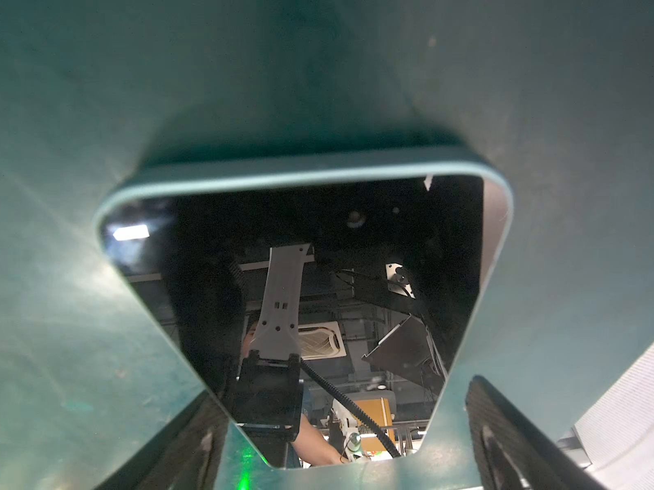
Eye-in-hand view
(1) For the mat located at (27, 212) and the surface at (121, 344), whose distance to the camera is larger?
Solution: the surface at (121, 344)
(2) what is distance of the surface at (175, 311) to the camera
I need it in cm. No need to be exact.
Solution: about 7 centimeters
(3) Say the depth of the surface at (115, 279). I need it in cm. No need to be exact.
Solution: about 7 centimeters
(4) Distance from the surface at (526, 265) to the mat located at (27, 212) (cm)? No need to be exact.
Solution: about 11 centimeters
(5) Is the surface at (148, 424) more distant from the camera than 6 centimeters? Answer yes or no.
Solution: yes
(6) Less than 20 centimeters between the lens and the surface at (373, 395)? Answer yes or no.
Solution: yes
